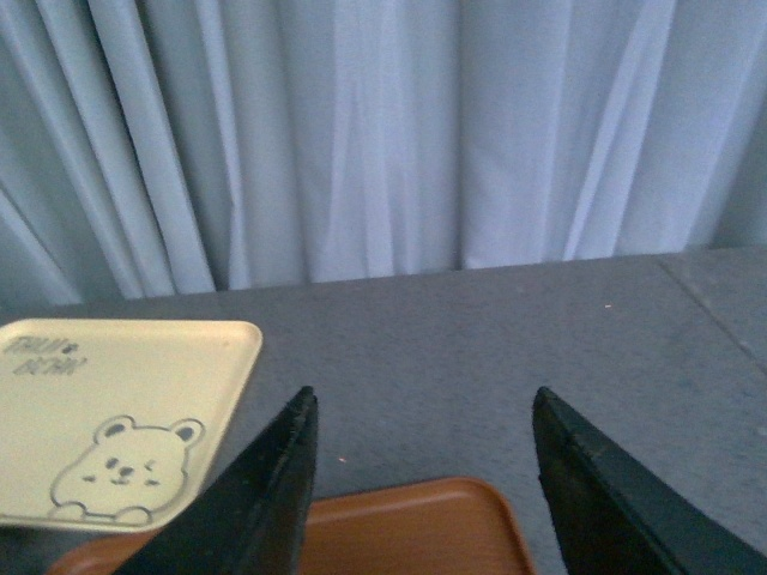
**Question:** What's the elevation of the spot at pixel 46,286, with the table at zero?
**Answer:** ~28 mm

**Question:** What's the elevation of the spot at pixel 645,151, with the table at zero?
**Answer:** ~134 mm

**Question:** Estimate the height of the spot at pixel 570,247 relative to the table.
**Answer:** ~24 mm

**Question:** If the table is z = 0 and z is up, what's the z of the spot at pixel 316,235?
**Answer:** ~65 mm

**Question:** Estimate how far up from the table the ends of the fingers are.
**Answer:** ~235 mm

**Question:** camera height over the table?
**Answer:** ~312 mm

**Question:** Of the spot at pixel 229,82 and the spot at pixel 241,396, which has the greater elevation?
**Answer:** The spot at pixel 229,82

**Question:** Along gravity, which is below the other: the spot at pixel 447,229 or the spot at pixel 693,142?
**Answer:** The spot at pixel 447,229

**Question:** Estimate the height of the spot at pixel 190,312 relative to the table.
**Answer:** ~0 mm

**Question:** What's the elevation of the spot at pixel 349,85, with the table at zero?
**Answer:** ~222 mm

